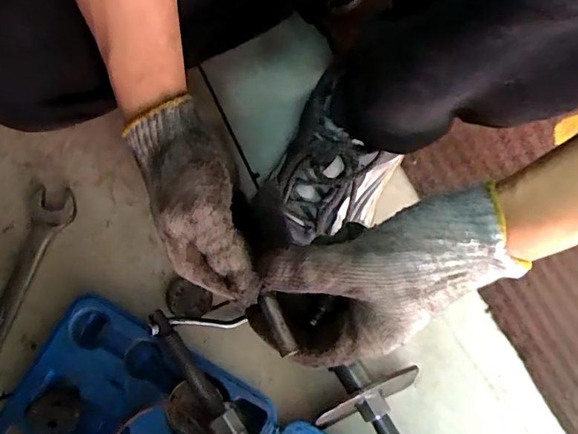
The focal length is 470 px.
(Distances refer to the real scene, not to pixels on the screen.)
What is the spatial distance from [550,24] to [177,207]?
7.50 inches

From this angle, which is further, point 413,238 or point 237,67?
point 237,67

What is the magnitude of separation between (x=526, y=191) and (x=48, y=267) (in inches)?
14.66

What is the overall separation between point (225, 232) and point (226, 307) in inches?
6.25

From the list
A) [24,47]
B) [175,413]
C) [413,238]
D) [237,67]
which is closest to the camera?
[413,238]

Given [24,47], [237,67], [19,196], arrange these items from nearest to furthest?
[24,47] < [19,196] < [237,67]

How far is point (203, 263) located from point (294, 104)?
26.1 cm

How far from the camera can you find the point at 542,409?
441mm

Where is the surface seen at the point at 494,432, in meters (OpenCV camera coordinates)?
(0.169, 0.183, 0.429)

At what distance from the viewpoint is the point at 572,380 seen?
0.451m

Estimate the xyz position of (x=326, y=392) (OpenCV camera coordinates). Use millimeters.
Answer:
(30, 153, 418)

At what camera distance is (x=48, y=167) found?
16.82 inches

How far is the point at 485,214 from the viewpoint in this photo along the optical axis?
27.1 cm

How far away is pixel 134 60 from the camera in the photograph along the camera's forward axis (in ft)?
0.947

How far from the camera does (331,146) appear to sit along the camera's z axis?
14.58 inches

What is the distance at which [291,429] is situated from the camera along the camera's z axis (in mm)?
380

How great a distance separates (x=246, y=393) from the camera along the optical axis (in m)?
0.379

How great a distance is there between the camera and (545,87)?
0.693 feet

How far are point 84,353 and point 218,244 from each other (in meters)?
0.181

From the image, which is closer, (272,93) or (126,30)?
(126,30)

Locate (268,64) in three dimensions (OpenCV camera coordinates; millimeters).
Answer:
(-25, -161, 499)

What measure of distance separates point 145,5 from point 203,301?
0.245m

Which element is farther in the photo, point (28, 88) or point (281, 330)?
point (28, 88)
